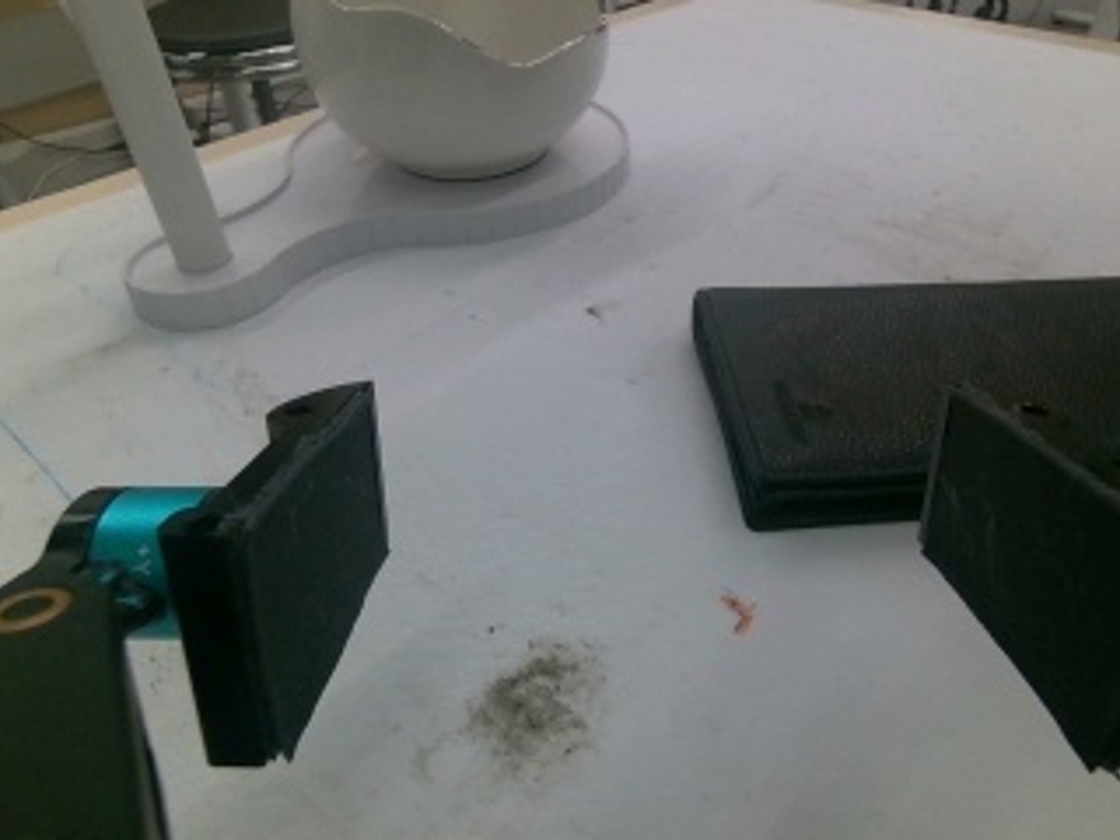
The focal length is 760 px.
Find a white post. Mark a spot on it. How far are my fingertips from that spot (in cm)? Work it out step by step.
Where the fingertips would meet: pixel (653, 470), depth ≈ 11.4 cm
White post: pixel (194, 218), depth ≈ 27.7 cm
Ahead = object depth − fingertip depth = 27.7 − 11.4 = 16.3 cm
Right of the fingertips ≈ -15.4 cm
Down from the fingertips ≈ -8.2 cm
Distance = √(ahead² + right² + down²) = √(16.3² + (-15.4)² + (-8.2)²) = 23.9 cm
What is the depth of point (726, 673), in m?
0.18
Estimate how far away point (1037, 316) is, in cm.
25.3
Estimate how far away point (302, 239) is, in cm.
30.6
